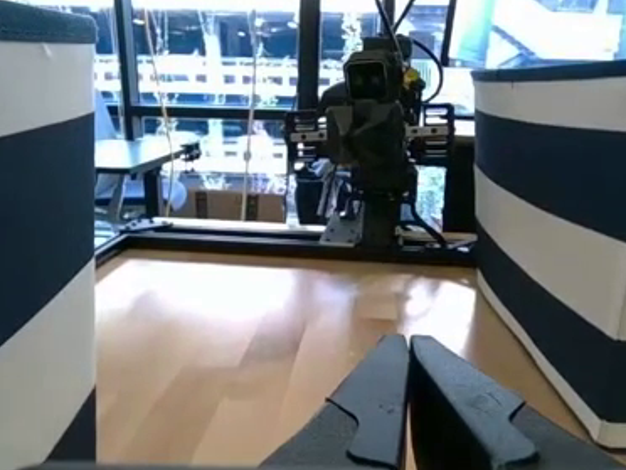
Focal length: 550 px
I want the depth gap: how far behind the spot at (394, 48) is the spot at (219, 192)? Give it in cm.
Depth difference is 284.0 cm.

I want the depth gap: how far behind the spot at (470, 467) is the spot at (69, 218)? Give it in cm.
Depth difference is 17.0 cm.

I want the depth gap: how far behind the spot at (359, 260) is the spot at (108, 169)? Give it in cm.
Depth difference is 142.9 cm.

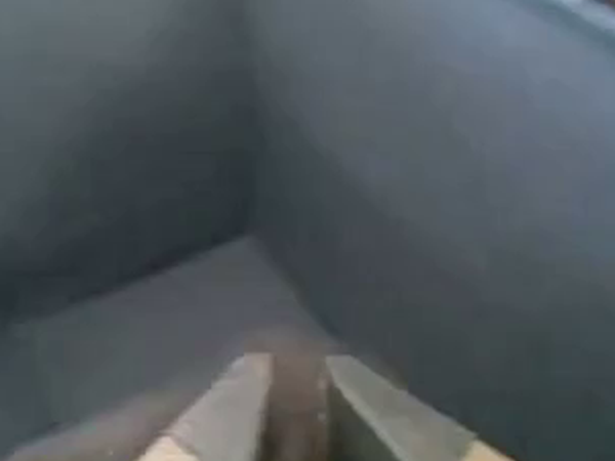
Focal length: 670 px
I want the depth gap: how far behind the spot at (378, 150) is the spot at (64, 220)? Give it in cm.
Depth difference is 6.5 cm.

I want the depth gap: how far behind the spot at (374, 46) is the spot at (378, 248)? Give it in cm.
Depth difference is 5.4 cm.

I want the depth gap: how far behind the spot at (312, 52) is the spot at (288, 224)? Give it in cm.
Depth difference is 8.9 cm.

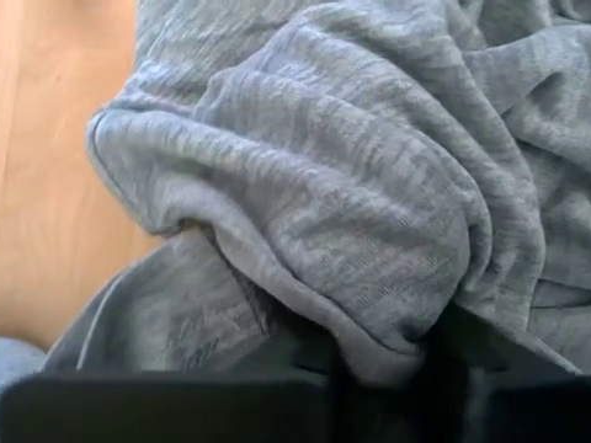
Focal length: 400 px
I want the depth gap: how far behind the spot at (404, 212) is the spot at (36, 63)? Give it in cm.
Depth difference is 5.7 cm.

